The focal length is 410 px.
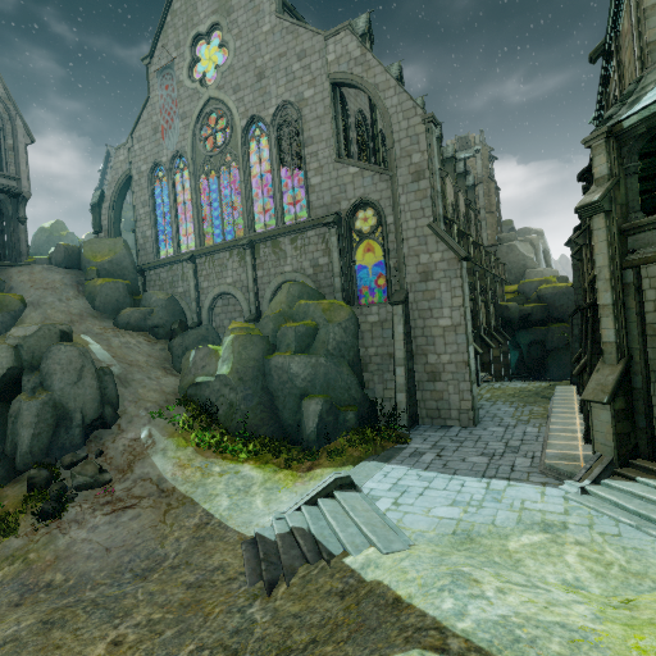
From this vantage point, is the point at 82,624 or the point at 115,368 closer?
the point at 82,624

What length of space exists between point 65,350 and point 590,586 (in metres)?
17.8

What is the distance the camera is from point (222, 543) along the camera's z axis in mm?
11395

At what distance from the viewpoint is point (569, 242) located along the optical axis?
82.4ft

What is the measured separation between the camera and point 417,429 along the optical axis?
18.6 meters

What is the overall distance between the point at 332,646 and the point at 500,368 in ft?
125

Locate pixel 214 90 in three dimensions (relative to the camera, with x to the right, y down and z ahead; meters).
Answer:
(-7.10, -14.74, 25.45)

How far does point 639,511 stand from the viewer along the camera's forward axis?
9.20 meters

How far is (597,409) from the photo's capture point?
11.3m

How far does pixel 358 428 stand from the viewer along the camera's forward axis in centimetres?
1683

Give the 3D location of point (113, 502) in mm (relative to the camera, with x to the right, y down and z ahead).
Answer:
(-7322, 5953, 13460)

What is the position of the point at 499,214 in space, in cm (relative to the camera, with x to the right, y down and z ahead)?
(2593, -1726, 6444)

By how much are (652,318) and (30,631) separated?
1572 cm

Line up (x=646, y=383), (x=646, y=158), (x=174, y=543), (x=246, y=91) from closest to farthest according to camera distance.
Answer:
(x=646, y=383), (x=174, y=543), (x=646, y=158), (x=246, y=91)

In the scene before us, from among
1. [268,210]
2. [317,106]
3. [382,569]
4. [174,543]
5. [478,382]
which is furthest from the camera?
[268,210]

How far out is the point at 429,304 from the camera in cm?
1927

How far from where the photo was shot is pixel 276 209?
2334cm

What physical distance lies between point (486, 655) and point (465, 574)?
6.52 ft

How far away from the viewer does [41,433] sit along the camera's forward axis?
49.1ft

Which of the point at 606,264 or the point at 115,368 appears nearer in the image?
the point at 606,264

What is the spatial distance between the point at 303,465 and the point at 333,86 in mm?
19079

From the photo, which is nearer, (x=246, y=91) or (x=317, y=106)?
(x=317, y=106)

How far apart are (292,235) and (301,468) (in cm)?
1274
